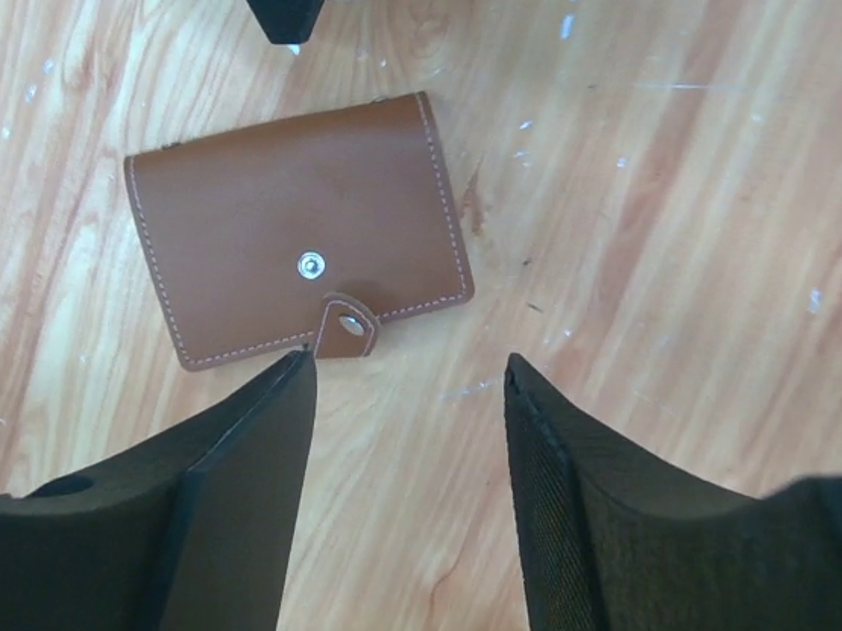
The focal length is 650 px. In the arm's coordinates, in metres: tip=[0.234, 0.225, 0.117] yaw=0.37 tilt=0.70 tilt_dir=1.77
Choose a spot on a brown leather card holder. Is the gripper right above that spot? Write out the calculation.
Brown leather card holder: at (299, 232)
Where the gripper would land: (380, 299)
Gap right in the image ≈ -0.026 m
Gap up in the image ≈ 0.023 m
Image right, in the arm's axes = (cos(yaw), sin(yaw)) = (cos(0.37), sin(0.37)) = (0.932, 0.362)
Image up, in the arm's axes = (-sin(yaw), cos(yaw)) = (-0.362, 0.932)
Move = gap right × image right + gap up × image up = -0.026 × (0.932, 0.362) + 0.023 × (-0.362, 0.932) = (-0.033, 0.012) m
Target = tip + move = (0.234, 0.225) + (-0.033, 0.012) = (0.201, 0.237) m
Distance to move = √((-0.033)² + 0.012²) = 0.035 m
Lined up (within 0.02 m)? 0.035 ≥ 0.02, so no
